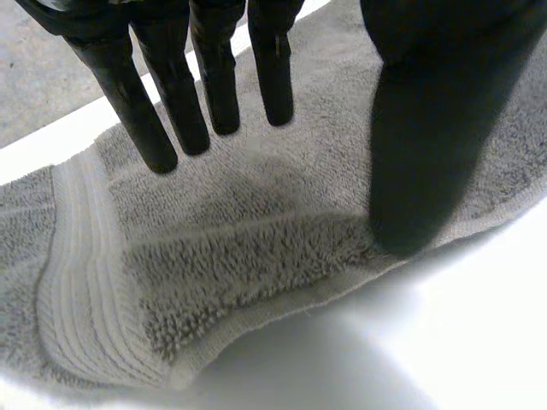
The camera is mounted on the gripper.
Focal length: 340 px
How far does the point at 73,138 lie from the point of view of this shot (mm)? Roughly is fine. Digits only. 490
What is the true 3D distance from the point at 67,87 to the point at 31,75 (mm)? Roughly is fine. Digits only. 53
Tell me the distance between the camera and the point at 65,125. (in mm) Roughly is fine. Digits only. 546
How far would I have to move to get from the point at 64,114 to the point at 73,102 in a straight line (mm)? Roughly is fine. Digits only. 26
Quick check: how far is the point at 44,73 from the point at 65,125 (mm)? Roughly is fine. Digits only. 102
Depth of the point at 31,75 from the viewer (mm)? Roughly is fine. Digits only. 551
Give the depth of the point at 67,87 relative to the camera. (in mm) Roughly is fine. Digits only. 586
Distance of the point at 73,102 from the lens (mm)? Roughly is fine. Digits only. 597
